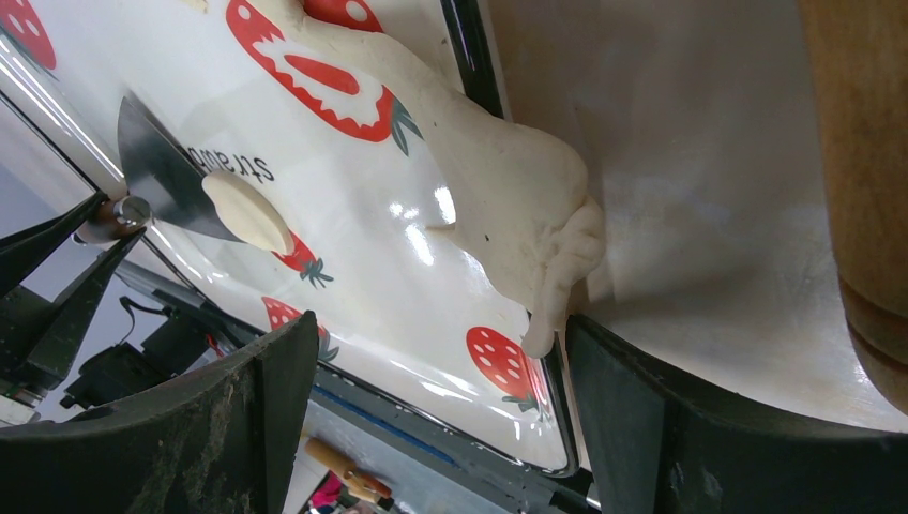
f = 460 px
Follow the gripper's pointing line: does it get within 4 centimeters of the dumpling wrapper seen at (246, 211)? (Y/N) N
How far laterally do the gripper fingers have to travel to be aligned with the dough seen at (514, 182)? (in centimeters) 1.5 centimeters to the right
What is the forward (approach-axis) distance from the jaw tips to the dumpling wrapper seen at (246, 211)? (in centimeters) 7.9 centimeters
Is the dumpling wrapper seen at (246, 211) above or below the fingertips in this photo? above
